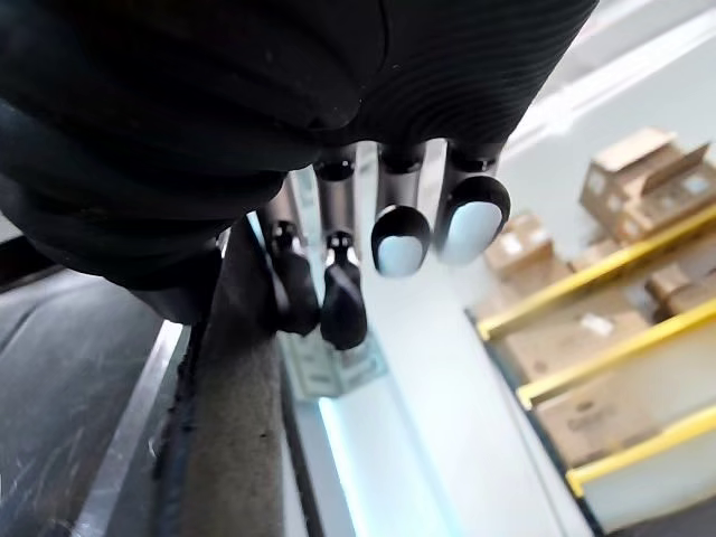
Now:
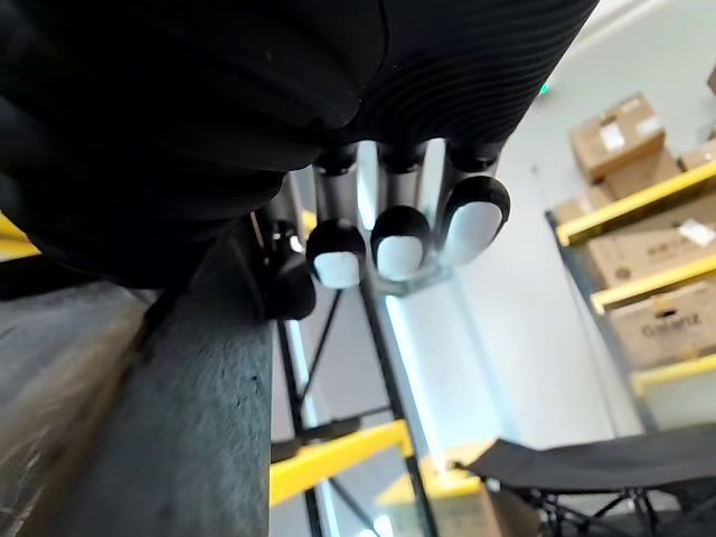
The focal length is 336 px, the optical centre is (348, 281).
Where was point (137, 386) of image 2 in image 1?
on the gripper
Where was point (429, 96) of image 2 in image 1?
on the gripper
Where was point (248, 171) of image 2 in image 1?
on the gripper
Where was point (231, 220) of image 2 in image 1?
on the gripper
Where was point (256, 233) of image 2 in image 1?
moved
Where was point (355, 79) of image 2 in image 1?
on the gripper
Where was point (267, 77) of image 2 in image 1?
on the gripper
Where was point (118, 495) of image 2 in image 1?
out of view
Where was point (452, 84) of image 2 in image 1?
on the gripper
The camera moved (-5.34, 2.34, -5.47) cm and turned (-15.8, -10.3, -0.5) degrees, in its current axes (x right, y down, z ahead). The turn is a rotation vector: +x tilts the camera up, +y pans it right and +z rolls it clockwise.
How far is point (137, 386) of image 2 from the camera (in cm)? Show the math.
In image 1: it moves with the camera, so can't triangulate
Depth by eye: about 5.7 cm
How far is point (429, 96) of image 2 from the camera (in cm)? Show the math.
In image 1: it moves with the camera, so can't triangulate
Depth by eye: about 7.2 cm
